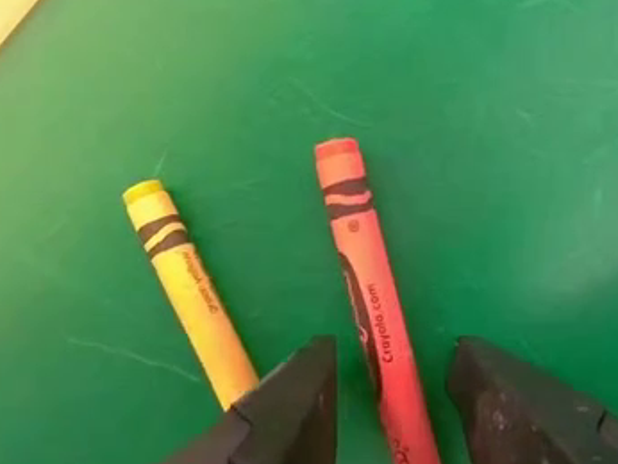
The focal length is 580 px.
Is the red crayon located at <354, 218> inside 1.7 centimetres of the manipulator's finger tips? no
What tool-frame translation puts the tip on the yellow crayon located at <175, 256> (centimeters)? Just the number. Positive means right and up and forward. [-4.3, +1.9, +0.7]
